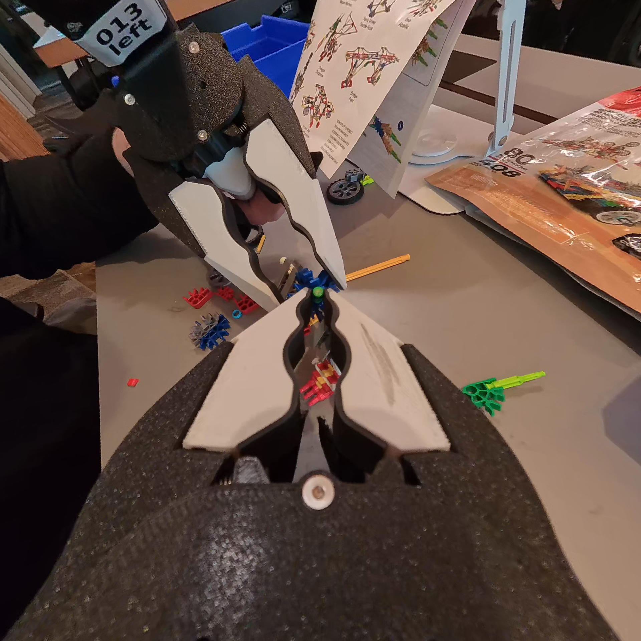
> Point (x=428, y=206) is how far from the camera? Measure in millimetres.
293 mm.
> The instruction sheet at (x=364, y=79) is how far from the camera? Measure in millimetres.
200 mm.
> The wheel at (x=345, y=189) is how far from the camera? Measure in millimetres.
335 mm.
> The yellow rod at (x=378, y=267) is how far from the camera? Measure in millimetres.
260 mm.
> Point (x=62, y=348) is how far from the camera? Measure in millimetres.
295 mm.
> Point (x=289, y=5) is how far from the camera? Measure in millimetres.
794 mm.
